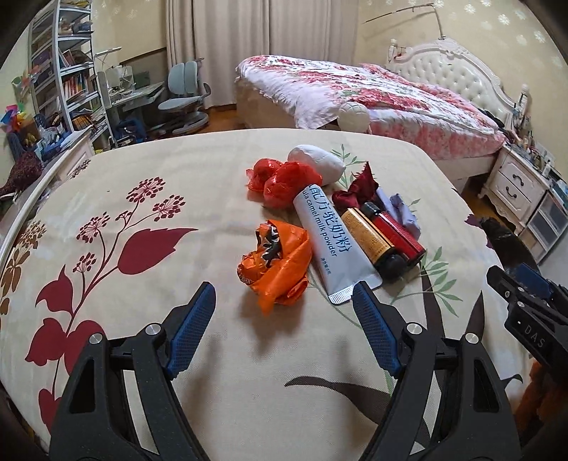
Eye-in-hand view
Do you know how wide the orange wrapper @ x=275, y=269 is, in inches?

Maybe 1.6 in.

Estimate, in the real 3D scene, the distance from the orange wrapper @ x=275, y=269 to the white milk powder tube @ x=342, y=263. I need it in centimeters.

5.5 cm

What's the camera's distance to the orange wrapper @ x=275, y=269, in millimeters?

Estimated at 124 mm.

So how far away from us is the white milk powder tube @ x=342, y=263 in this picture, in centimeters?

Somewhere near 15.3 cm.

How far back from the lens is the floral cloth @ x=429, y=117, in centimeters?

65.8 cm.

